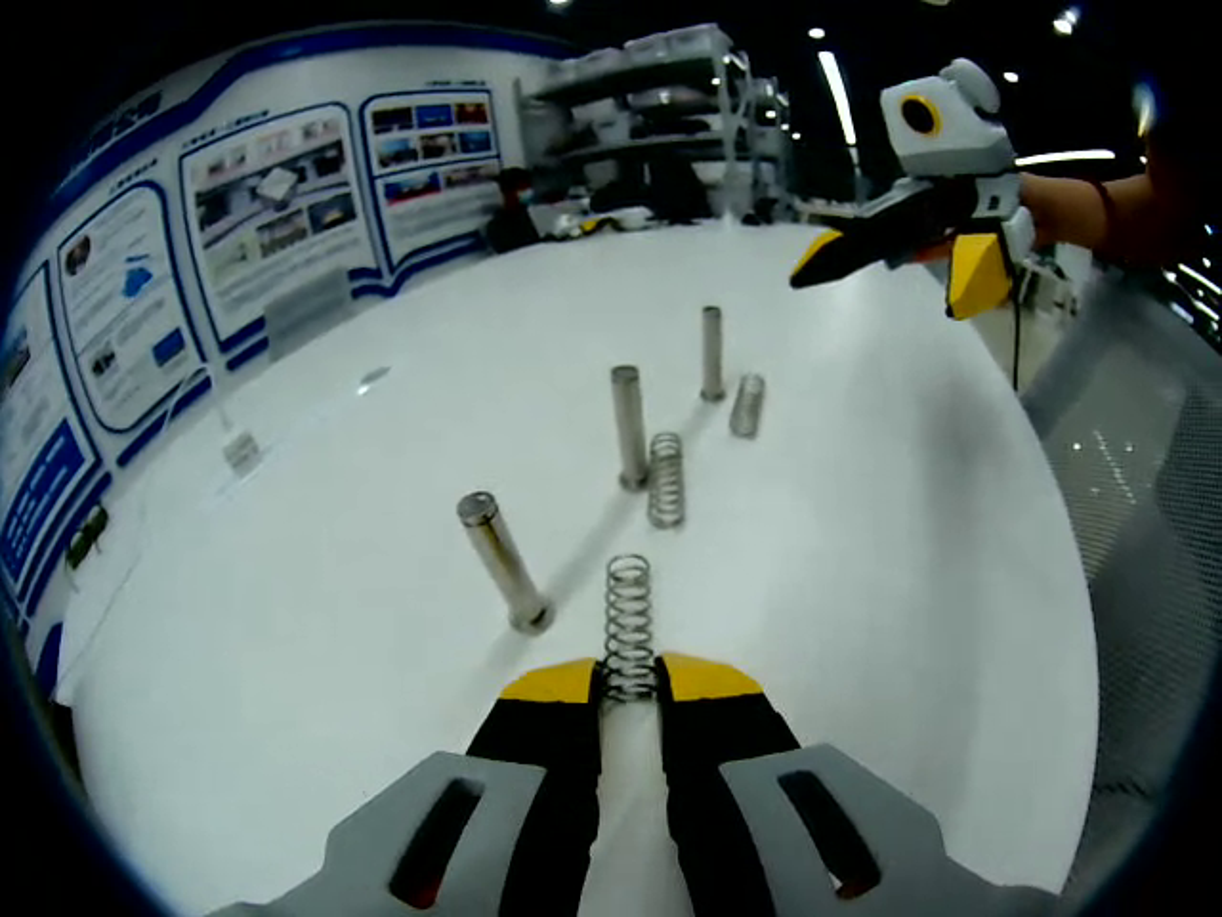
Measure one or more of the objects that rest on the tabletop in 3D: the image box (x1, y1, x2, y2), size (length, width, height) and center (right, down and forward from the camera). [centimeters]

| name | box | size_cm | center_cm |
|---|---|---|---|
| metal rod | [456, 491, 554, 634] | [1.3, 1.1, 5.8] | [-3.2, 3.7, 12.2] |

